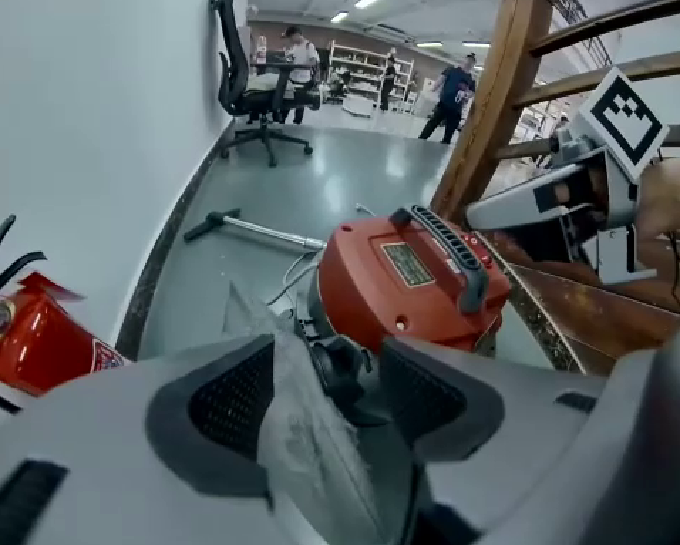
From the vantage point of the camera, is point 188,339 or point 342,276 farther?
point 188,339

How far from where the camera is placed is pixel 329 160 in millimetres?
1479

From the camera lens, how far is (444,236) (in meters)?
0.201

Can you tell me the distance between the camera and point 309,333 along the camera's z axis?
0.263 meters

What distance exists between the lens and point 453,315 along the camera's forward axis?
195 millimetres

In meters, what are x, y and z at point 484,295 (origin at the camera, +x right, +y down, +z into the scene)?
(0.135, 0.025, 0.184)

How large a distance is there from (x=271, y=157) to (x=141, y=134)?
2.895 feet

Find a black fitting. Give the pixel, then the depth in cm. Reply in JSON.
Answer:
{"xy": [337, 366], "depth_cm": 18.5}

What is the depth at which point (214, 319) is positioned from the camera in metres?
0.565

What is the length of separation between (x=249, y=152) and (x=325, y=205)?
2.767ft

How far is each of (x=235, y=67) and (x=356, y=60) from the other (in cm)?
635.6

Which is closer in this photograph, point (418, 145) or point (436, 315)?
point (436, 315)

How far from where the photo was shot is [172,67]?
0.444 meters

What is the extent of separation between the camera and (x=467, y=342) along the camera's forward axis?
192 mm

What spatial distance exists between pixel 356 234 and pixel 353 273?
6.0 centimetres

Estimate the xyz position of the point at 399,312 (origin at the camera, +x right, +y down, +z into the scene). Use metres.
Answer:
(0.050, 0.035, 0.182)

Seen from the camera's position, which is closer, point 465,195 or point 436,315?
point 436,315

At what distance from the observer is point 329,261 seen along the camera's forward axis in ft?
0.770
